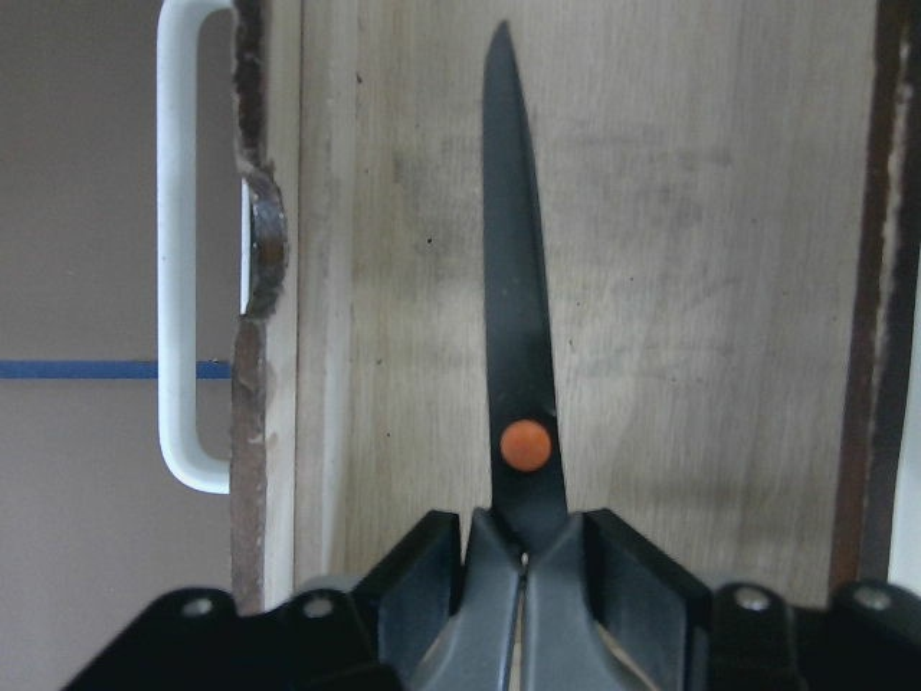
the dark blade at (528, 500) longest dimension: 4 inches
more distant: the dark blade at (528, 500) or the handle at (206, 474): the handle
